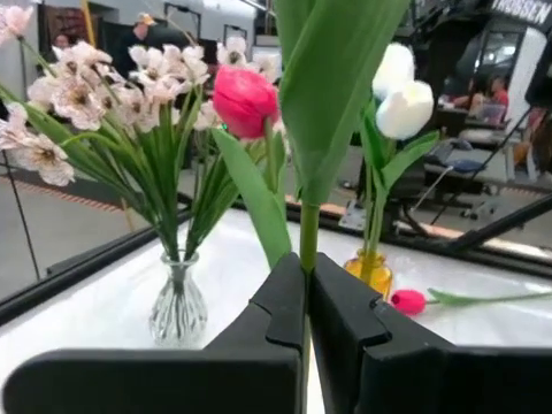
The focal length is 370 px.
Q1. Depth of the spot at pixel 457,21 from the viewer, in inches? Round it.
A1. 22

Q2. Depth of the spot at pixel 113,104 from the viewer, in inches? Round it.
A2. 11

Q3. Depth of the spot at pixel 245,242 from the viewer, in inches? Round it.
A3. 27

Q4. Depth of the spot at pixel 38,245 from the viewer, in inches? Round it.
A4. 92

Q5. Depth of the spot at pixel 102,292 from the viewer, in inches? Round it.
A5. 19

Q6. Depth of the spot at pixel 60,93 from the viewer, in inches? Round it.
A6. 8

